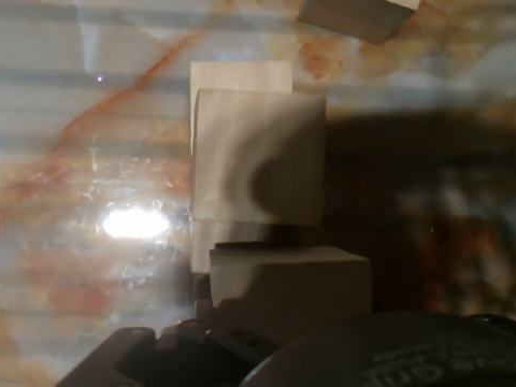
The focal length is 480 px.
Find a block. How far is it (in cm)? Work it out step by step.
Position in the image: (366, 19)
Endpoints: (303, 22), (403, 22)
Size in the image = 403 − 303 = 100 px
True size ≈ 6.6 cm
Depth = focal length × true size / size in the image = 480 × 6.6 / 100 = 31.7 cm
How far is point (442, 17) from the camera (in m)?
0.342
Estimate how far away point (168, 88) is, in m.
0.333
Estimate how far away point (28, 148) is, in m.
0.329
